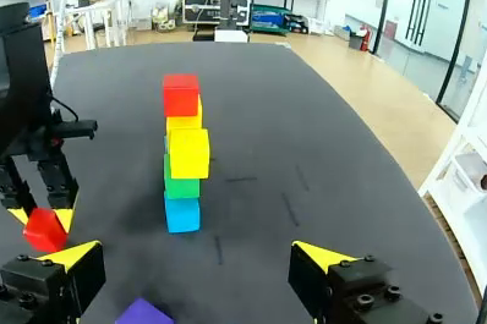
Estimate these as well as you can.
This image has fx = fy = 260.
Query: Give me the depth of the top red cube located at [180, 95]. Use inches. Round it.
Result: 9 inches
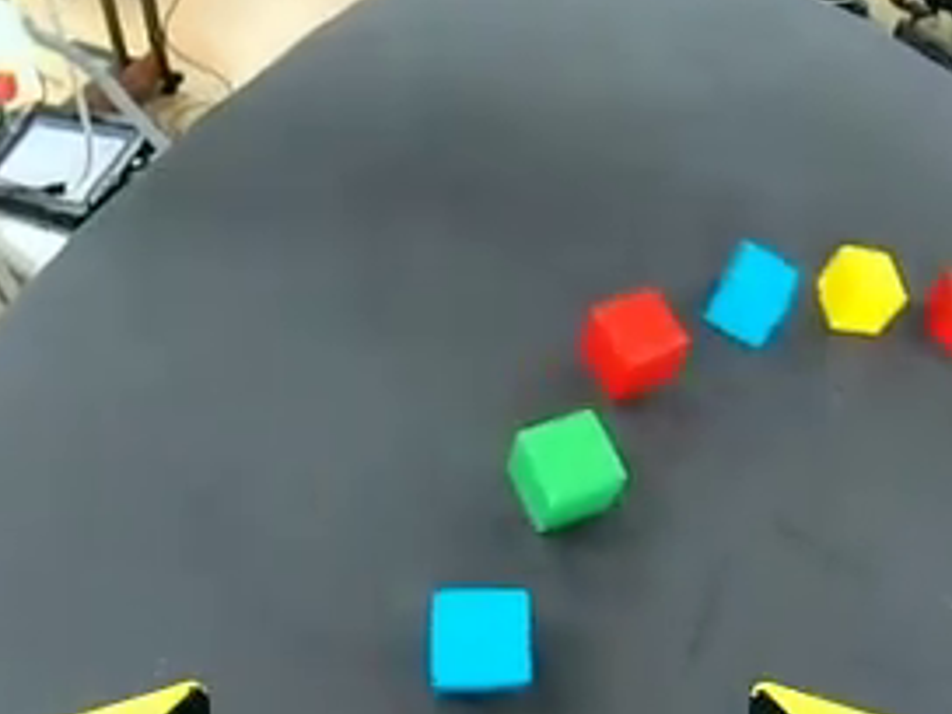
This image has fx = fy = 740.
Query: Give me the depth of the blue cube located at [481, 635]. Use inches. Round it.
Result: 9 inches
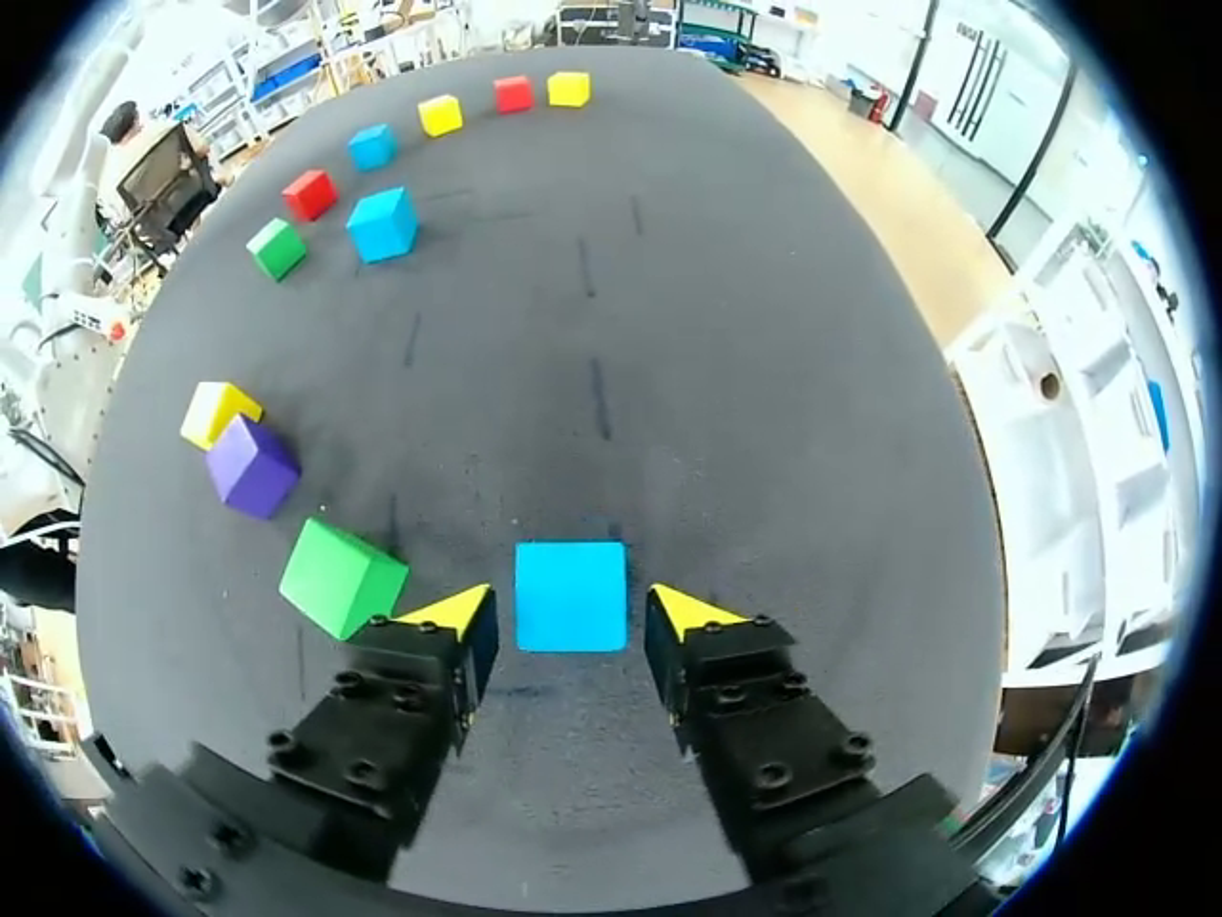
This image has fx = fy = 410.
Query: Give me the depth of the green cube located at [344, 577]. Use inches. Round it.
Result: 4 inches
